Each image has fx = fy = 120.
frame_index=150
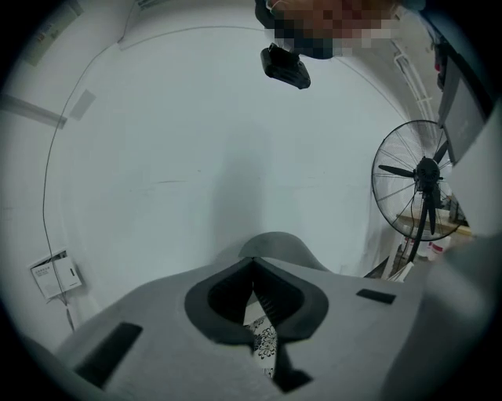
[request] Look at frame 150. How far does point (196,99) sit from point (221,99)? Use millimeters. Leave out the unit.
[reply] 108
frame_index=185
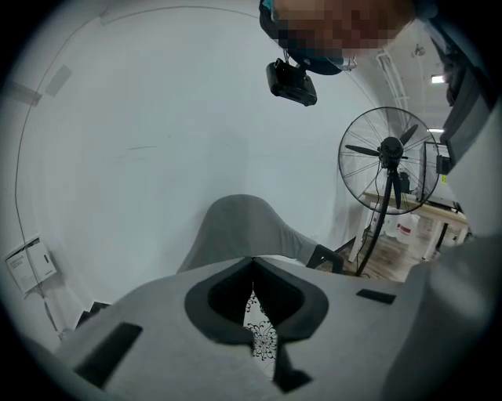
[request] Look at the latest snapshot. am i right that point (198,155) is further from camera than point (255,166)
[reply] no
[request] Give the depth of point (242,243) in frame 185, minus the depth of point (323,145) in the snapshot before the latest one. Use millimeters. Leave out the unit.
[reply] -77
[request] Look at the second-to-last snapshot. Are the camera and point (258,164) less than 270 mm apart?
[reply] no
